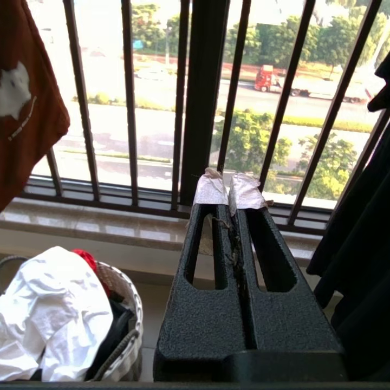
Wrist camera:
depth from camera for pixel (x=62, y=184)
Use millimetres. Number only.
1224
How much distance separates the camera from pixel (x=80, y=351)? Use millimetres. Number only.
600
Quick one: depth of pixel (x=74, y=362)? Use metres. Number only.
0.591
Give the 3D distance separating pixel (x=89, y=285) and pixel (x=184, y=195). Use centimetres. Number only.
54.7
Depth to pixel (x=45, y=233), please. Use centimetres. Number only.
120.8
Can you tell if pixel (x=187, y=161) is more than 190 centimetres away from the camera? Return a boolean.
false
